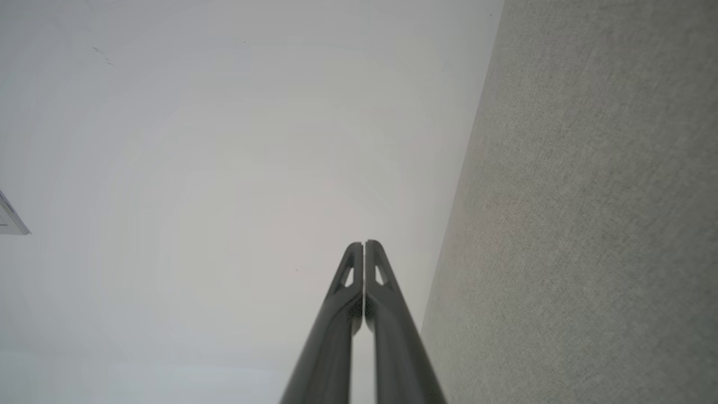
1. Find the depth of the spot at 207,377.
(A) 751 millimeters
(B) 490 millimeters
A
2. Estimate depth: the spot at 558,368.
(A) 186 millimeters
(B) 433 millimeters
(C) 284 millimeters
A
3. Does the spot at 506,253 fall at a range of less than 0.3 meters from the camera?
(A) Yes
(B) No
A
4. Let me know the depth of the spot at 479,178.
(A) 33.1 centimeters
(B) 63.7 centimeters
A
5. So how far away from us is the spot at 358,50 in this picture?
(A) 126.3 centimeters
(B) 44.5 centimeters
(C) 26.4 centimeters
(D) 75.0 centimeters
B
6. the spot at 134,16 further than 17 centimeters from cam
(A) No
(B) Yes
B
